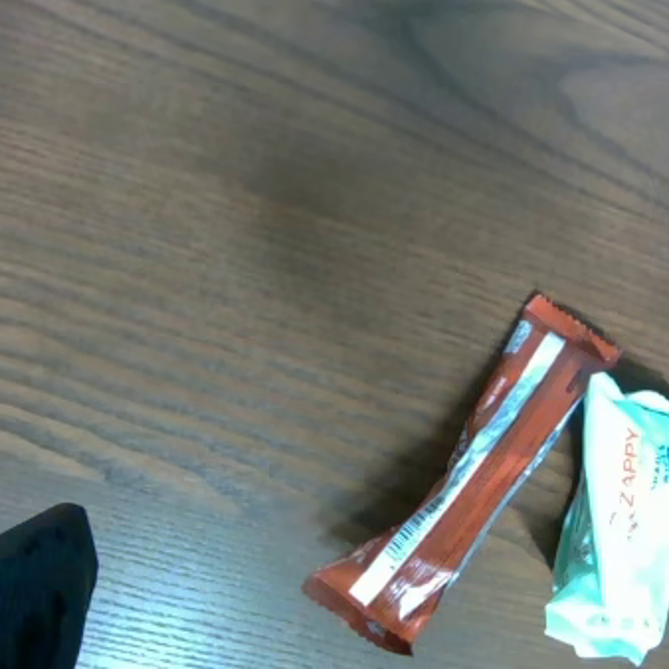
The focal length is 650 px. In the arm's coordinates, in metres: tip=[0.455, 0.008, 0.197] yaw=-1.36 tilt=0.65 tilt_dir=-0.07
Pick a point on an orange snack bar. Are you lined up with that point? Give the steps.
Orange snack bar: pixel (381, 588)
Going straight down, the gripper lands at: (303, 461)
Offset right in the picture ~ 0.030 m
Offset up in the picture ~ -0.047 m
Picture right, in the arm's axes = (cos(yaw), sin(yaw)) = (cos(-1.36), sin(-1.36)) = (0.209, -0.978)
Picture up, in the arm's axes = (-sin(yaw), cos(yaw)) = (0.978, 0.209)
Move = offset right * picture right + offset up * picture up = 0.030 * (0.209, -0.978) + (-0.047) * (0.978, 0.209) = (-0.040, -0.039) m
Target = tip + move = (0.455, 0.008) + (-0.040, -0.039) = (0.415, -0.031) m
Length of the move = sqrt((-0.040)**2 + (-0.039)**2) = 0.056 m
Lined up (within 0.02 m)? 0.056 >= 0.02, so no
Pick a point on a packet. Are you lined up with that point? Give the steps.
Packet: pixel (622, 541)
Going straight down, the gripper lands at: (303, 461)
Offset right in the picture ~ 0.128 m
Offset up in the picture ~ -0.031 m
Picture right, in the arm's axes = (cos(yaw), sin(yaw)) = (cos(-1.36), sin(-1.36)) = (0.209, -0.978)
Picture up, in the arm's axes = (-sin(yaw), cos(yaw)) = (0.978, 0.209)
Move = offset right * picture right + offset up * picture up = 0.128 * (0.209, -0.978) + (-0.031) * (0.978, 0.209) = (-0.004, -0.132) m
Target = tip + move = (0.455, 0.008) + (-0.004, -0.132) = (0.451, -0.124) m
Length of the move = sqrt((-0.004)**2 + (-0.132)**2) = 0.132 m
Lined up (within 0.02 m)? 0.132 >= 0.02, so no
